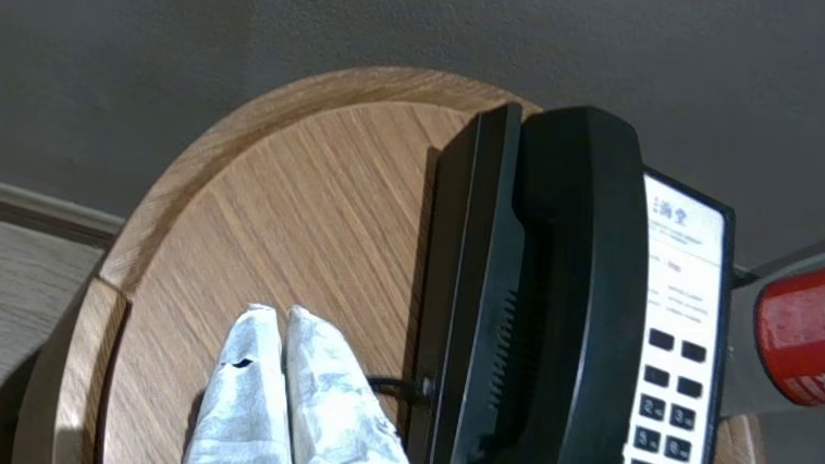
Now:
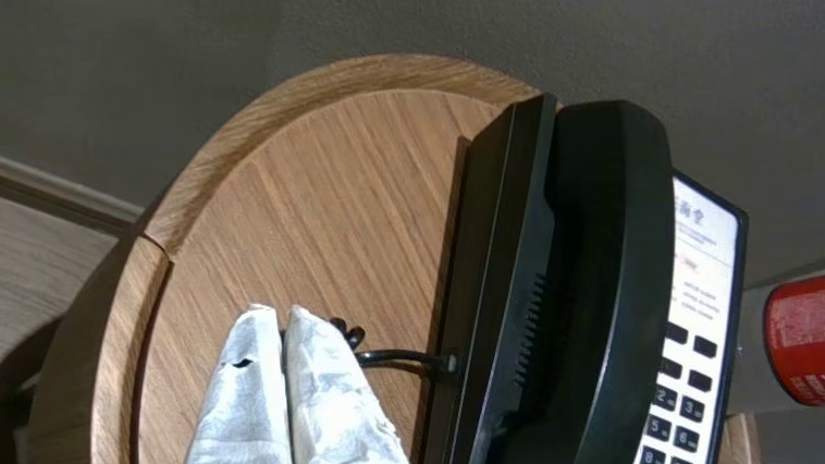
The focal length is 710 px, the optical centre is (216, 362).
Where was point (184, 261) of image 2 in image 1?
[142, 300]
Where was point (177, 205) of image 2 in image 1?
[132, 243]
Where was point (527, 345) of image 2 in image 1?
[500, 366]
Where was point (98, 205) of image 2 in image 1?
[91, 222]
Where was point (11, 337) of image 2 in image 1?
[11, 358]
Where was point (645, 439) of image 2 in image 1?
[633, 452]
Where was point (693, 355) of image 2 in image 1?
[681, 361]
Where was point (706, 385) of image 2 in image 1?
[696, 391]
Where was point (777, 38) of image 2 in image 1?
[760, 20]
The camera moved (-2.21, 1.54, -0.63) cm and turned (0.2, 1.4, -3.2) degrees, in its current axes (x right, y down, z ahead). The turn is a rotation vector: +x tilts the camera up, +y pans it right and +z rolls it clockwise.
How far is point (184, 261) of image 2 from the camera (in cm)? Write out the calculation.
In image 1: (142, 300)
Lens distortion: small
Without the rotation = (142, 300) rotated by (-0.2, -1.4, 3.2) degrees = (128, 298)
Shift in x = 128 - 184 = -56 px
Pixels from centre = 128 - 216 = -88 px
Depth = (focal length · move right - pixels from centre · move ahead) / shift = (710 · (-2.21) - (-88) · (-0.63)) / (-56) = (-1569.1 - 55.44) / (-56) = -1624.54 / (-56) = 29.0 cm
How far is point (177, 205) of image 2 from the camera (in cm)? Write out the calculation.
In image 1: (132, 243)
Lens distortion: small
Without the rotation = (132, 243) rotated by (-0.2, -1.4, 3.2) degrees = (121, 240)
Shift in x = 121 - 177 = -56 px
Pixels from centre = 121 - 216 = -95 px
Depth = (focal length · move right - pixels from centre · move ahead) / shift = (710 · (-2.21) - (-95) · (-0.63)) / (-56) = (-1569.1 - 59.85) / (-56) = -1628.95 / (-56) = 29.1 cm
